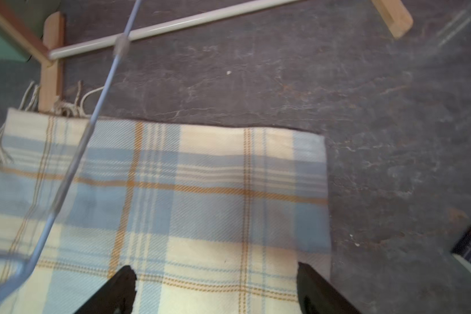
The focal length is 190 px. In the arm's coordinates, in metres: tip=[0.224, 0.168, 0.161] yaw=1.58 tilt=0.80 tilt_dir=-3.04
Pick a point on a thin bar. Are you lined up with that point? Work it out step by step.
Thin bar: at (59, 53)
Spot straight below the gripper: (223, 255)
Offset right in the picture ≈ -0.278 m
Offset up in the picture ≈ 0.292 m
Picture right, in the arm's axes = (cos(yaw), sin(yaw)) = (cos(1.58), sin(1.58)) = (-0.009, 1.000)
Picture up, in the arm's axes = (-sin(yaw), cos(yaw)) = (-1.000, -0.009)
Move = offset right × picture right + offset up × picture up = -0.278 × (-0.009, 1.000) + 0.292 × (-1.000, -0.009) = (-0.289, -0.281) m
Target = tip + move = (0.224, 0.168) + (-0.289, -0.281) = (-0.065, -0.113) m
Distance to move = √((-0.289)² + (-0.281)²) = 0.403 m
Lined up (within 0.02 m)? 0.403 ≥ 0.02, so no
